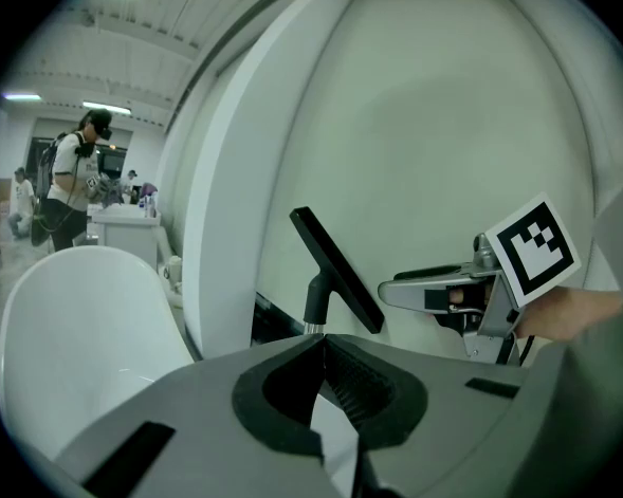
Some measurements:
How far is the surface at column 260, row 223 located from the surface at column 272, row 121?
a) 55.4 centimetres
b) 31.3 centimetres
b)
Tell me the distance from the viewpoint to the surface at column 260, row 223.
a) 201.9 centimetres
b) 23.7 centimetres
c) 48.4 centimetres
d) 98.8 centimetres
c)
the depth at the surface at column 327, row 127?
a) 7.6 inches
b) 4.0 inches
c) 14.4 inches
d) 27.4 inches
c)
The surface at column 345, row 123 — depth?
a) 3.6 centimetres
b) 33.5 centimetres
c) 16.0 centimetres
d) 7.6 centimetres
b)
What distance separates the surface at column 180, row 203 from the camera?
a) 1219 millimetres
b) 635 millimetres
a)
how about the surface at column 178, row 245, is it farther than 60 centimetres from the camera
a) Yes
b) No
a)
